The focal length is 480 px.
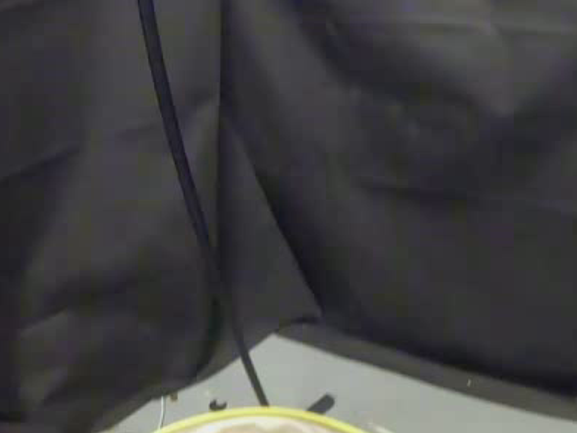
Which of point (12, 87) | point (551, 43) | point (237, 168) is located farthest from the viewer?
point (237, 168)

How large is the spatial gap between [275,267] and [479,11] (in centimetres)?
88.4

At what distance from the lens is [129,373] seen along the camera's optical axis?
1101 mm

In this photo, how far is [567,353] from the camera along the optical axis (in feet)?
2.787

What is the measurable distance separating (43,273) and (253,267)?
0.556 meters

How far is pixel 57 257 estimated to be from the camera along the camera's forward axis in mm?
1004

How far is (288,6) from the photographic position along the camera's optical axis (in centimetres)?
98.4

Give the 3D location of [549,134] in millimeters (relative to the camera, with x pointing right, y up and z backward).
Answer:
(451, 178, -729)

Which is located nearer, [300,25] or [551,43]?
[551,43]

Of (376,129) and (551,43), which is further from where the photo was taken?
(376,129)

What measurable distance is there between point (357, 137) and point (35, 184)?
2.393 feet

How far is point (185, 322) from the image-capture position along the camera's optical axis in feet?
3.883

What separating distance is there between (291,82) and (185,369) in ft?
2.826

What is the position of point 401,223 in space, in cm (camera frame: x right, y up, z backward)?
(24.3, -1.6, -99.4)

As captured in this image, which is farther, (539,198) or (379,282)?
(379,282)

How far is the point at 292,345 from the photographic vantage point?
4.097 ft

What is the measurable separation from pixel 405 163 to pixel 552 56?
15.27 inches

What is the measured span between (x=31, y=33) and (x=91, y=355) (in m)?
0.895

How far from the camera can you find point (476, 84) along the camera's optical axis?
797 millimetres

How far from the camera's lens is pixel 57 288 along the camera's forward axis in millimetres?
1004

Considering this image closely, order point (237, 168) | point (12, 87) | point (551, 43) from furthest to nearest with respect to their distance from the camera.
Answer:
point (237, 168) > point (12, 87) > point (551, 43)

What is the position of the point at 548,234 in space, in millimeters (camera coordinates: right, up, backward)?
(487, -28, -791)

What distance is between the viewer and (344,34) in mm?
924
